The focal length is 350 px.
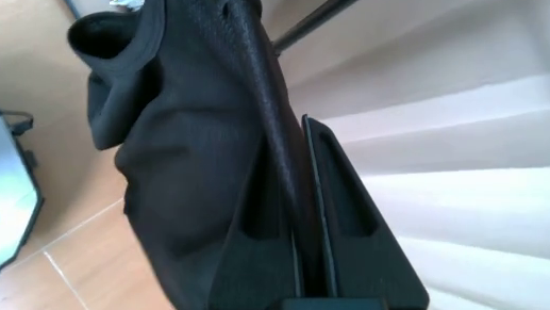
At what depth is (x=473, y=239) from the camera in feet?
2.393

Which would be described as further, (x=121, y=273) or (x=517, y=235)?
(x=121, y=273)

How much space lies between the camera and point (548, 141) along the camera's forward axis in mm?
511

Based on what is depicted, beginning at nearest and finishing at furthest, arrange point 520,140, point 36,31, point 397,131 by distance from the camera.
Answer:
point 520,140 < point 397,131 < point 36,31

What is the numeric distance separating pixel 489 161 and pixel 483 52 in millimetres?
196

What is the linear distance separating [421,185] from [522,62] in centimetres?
34.9

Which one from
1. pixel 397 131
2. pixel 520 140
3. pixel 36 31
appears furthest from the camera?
pixel 36 31

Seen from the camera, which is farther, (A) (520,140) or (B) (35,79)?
(B) (35,79)

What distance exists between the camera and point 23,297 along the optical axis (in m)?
1.033

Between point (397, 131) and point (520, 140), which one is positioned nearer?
point (520, 140)

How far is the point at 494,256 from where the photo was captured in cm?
71.1

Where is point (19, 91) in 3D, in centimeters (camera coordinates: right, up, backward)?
(-76.3, 19.1, -99.8)

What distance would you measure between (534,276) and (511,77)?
0.407 meters

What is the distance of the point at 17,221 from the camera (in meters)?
0.815

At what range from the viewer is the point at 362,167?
905 mm

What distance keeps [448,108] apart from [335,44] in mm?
269

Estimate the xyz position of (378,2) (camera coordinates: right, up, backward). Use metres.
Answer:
(0.182, 0.268, -0.598)

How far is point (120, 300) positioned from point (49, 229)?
33.4 cm

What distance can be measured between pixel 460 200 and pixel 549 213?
6.10 inches

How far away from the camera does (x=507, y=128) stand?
1.806 feet

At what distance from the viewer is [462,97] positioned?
0.580 metres

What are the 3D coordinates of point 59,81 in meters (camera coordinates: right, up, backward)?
(-0.674, 0.229, -1.047)

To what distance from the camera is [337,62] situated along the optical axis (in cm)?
77.4
